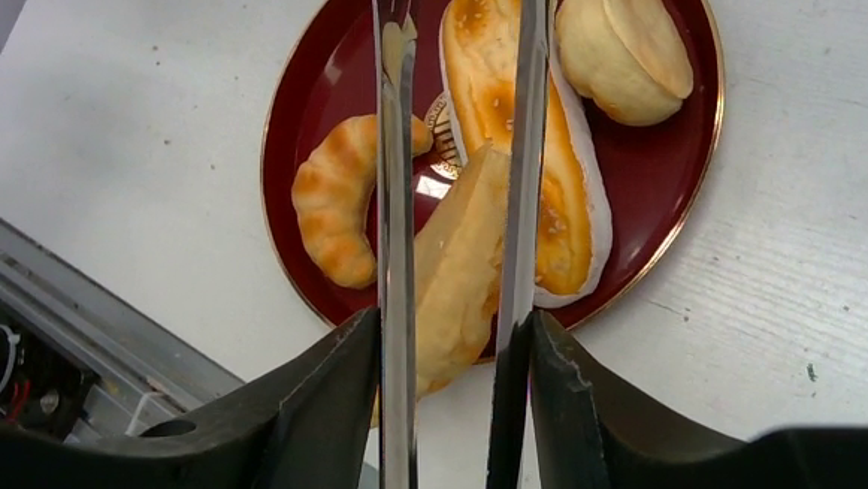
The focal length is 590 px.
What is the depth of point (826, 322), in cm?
28.0
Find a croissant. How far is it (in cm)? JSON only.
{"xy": [333, 184], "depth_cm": 36.6}
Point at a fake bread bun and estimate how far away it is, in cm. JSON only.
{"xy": [622, 50], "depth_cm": 27.1}
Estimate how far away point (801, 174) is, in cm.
29.7
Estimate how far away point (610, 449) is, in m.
0.067
